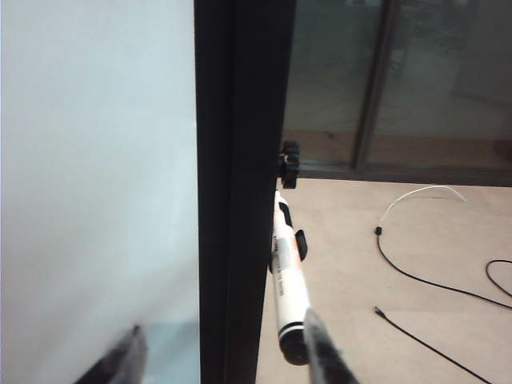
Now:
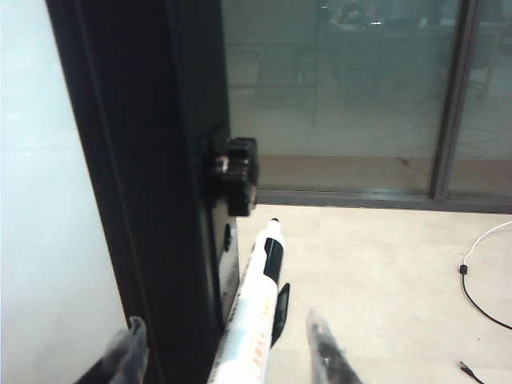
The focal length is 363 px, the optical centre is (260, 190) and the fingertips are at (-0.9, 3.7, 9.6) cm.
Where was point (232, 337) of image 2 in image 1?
[283, 257]
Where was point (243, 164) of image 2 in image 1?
[295, 159]
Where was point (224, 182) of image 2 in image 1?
[287, 170]
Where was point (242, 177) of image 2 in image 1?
[296, 167]
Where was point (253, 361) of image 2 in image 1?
[298, 268]
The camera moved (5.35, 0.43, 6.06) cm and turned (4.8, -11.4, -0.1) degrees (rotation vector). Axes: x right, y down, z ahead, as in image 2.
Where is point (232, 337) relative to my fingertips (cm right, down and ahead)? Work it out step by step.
In image 1: (283, 257)
Lens distortion: small
Corrected for the turn = (283, 257) rotated by (-4.8, 11.4, 0.1) degrees = (359, 292)
Disparity in x = 359 − 232 = 127 px
Pixels from centre = 359 − 260 = 99 px
Depth = (focal length × move right − pixels from centre × move ahead) / disparity = (363 × 5.35 − 99 × 6.06) / 127 = (1942.05 − 599.94) / 127 = 1342.11 / 127 = 10.6 cm
Right of the camera = (x − centre x) × depth / focal length = (232 − 260) × 10.6 / 363 = -0.8 cm
Down from the camera = (y − centre y) × depth / focal length = (337 − 190) × 10.6 / 363 = 4.3 cm
From the fingertips = (right, down, depth) − fingertips = (-0.8, 4.3, 10.6) − (-0.9, 3.7, 9.6) = (0.1, 0.6, 1.0) cm
Between the fingers? maybe
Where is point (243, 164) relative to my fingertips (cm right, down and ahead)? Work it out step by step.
In image 1: (295, 159)
Lens distortion: small
Corrected for the turn = (295, 159) rotated by (-4.8, 11.4, 0.1) degrees = (370, 189)
Disparity in x = 370 − 243 = 127 px
Pixels from centre = 370 − 260 = 110 px
Depth = (focal length × move right − pixels from centre × move ahead) / disparity = (363 × 5.35 − 110 × 6.06) / 127 = (1942.05 − 666.6) / 127 = 1275.45 / 127 = 10.0 cm
Right of the camera = (x − centre x) × depth / focal length = (243 − 260) × 10.0 / 363 = -0.5 cm
Down from the camera = (y − centre y) × depth / focal length = (164 − 190) × 10.0 / 363 = -0.7 cm
From the fingertips = (right, down, depth) − fingertips = (-0.5, -0.7, 10.0) − (-0.9, 3.7, 9.6) = (0.4, -4.4, 0.4) cm
Between the fingers? no
